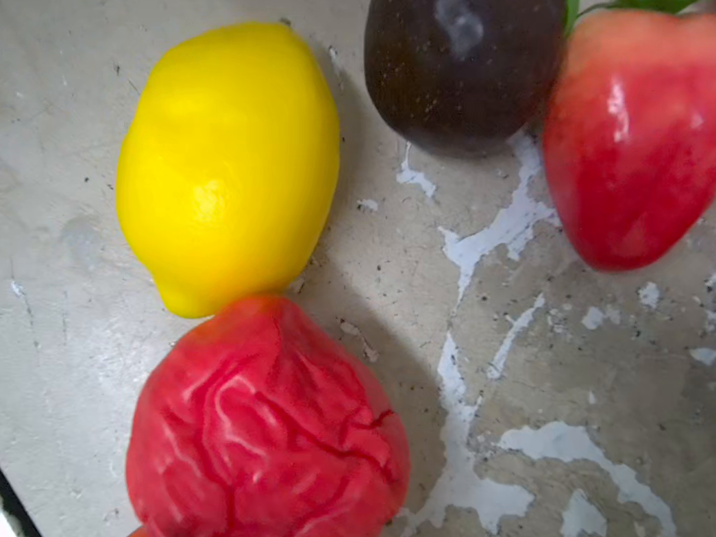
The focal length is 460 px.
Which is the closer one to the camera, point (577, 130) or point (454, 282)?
point (577, 130)

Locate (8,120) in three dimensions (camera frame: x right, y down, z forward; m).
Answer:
(-0.143, -0.056, 0.187)

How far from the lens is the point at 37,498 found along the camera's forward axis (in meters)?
0.156

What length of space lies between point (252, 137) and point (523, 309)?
11.1 cm

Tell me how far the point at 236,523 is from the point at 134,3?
197mm

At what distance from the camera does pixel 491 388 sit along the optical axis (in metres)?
0.166

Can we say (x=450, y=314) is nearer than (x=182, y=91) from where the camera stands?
No

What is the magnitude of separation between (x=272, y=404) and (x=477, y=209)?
0.372 feet

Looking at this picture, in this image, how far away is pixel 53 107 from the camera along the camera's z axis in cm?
18.8

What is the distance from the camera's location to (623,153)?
0.473 ft

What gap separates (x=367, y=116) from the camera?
0.617ft

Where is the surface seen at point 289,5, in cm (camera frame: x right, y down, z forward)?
(-2.9, -10.0, 19.8)

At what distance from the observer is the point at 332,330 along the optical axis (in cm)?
17.0

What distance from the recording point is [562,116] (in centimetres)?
15.3

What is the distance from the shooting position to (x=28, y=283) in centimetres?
17.2

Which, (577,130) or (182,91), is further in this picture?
(577,130)

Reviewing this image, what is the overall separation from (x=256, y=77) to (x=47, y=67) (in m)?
0.123

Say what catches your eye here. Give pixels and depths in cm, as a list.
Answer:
- apple [266, 451]: 9.8 cm
